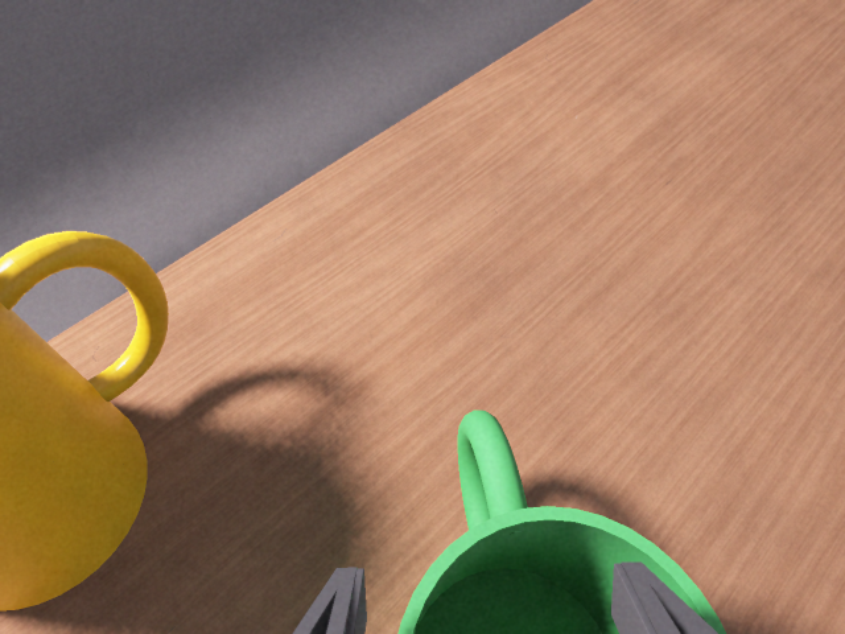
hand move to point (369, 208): 2 inches to the left / 2 inches up / 8 inches forward
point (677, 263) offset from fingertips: 4 inches to the right / 1 inch up / 7 inches forward
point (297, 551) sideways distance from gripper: 2 inches to the left
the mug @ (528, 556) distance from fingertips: 3 inches
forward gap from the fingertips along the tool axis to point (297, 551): 3 inches
